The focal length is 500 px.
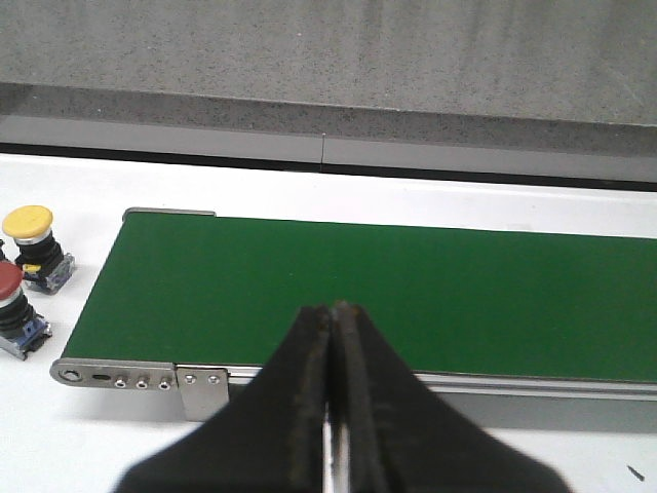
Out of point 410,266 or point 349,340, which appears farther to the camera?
point 410,266

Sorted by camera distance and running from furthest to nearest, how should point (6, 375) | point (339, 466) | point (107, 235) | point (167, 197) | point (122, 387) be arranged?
point (167, 197), point (107, 235), point (6, 375), point (122, 387), point (339, 466)

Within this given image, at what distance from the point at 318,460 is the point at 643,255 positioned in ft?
1.541

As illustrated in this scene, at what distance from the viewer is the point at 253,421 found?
0.232 ft

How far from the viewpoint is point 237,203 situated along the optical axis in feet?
1.856

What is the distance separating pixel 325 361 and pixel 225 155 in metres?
0.544

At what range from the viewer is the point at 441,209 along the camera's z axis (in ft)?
1.920

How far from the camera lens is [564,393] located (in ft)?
1.170

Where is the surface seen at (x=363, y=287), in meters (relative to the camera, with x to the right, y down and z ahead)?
(0.027, 0.050, 0.398)

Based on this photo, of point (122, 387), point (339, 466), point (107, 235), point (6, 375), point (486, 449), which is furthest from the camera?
point (107, 235)

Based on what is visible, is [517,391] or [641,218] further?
[641,218]

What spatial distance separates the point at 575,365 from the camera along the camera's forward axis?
1.173ft

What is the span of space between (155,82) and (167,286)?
0.279 meters

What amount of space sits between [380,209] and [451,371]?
0.261m

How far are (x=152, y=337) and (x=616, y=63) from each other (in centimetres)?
68.4

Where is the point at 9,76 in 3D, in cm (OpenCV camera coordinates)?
(-34.7, -16.0, 55.0)

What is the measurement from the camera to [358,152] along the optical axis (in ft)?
1.982

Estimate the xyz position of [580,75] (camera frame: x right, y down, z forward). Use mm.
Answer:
(323, -191, 654)

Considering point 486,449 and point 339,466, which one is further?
point 339,466

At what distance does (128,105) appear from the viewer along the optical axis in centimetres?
56.2

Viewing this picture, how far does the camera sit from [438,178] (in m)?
0.627

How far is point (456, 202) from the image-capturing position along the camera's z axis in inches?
23.43

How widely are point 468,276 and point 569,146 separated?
265 mm
